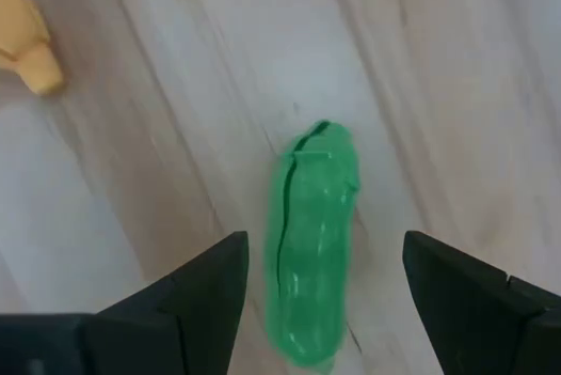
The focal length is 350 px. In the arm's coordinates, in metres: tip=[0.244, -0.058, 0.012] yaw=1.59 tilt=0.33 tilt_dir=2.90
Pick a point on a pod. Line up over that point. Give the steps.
Pod: at (309, 247)
Where the gripper would land: (325, 244)
Offset right in the picture ≈ -0.005 m
Offset up in the picture ≈ -0.001 m
Picture right, in the arm's axes = (cos(yaw), sin(yaw)) = (cos(1.59), sin(1.59)) = (-0.019, 1.000)
Picture up, in the arm's axes = (-sin(yaw), cos(yaw)) = (-1.000, -0.019)
Move = offset right × picture right + offset up × picture up = -0.005 × (-0.019, 1.000) + (-0.001) × (-1.000, -0.019) = (0.001, -0.005) m
New position = tip + move = (0.244, -0.058) + (0.001, -0.005) = (0.245, -0.063) m
Length of the move = √(0.001² + (-0.005)²) = 0.005 m
Lined up to begin with (within 0.02 m)? 0.005 < 0.02, so yes
